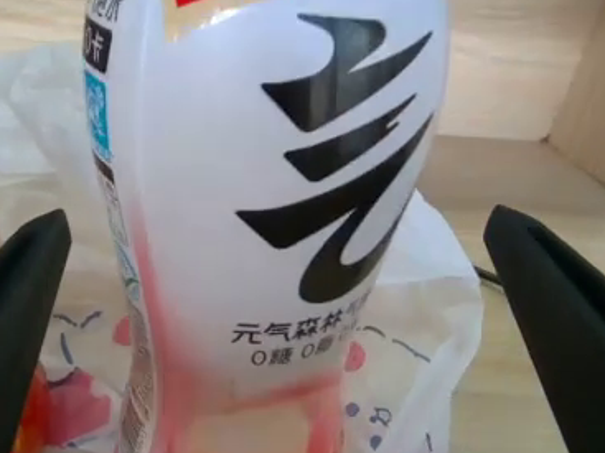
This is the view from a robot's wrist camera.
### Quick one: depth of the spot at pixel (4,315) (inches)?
Looks like 3.3 in.

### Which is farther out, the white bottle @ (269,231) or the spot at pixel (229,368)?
The spot at pixel (229,368) is deeper.

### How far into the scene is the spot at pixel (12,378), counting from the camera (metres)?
0.084 m or so.

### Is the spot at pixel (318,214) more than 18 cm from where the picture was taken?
nope

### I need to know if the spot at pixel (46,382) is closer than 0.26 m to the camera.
yep

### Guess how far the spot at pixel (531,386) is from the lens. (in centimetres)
The spot at pixel (531,386) sits about 25.2 cm away.

